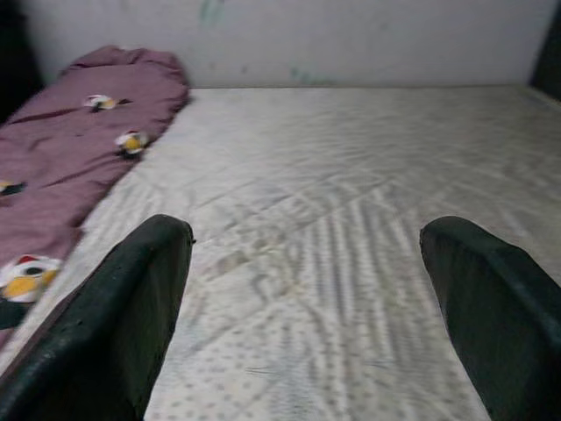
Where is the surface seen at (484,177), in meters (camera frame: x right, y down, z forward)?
(0.447, -0.065, 0.787)

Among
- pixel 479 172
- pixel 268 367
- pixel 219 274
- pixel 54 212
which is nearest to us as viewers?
pixel 268 367

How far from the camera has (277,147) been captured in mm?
920

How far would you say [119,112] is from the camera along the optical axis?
105.9 cm

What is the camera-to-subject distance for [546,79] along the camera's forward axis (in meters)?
1.176

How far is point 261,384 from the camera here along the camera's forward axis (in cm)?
41.8

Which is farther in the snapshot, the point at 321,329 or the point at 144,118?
the point at 144,118

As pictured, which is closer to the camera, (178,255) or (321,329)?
(178,255)

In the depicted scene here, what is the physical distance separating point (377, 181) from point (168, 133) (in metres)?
0.596

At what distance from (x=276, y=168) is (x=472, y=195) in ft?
1.369

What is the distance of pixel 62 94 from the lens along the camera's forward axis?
3.662 ft

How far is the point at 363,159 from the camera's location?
2.831 feet

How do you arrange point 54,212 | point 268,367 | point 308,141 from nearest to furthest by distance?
point 268,367
point 54,212
point 308,141

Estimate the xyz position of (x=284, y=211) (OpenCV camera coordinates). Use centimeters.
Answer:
(0.6, 0.9, 69.5)

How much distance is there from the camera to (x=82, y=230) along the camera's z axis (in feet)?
2.180

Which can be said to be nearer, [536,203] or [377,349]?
[377,349]

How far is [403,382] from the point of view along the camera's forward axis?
1.363 ft

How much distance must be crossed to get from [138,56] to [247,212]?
35.13 inches

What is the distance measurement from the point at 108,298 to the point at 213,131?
993 mm

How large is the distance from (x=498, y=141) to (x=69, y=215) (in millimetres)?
1007

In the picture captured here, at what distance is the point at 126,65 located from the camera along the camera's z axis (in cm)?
123.6

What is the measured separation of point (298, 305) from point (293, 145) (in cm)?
51.9

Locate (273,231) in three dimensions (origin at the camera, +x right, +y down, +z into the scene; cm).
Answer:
(-1.3, 4.5, 64.6)
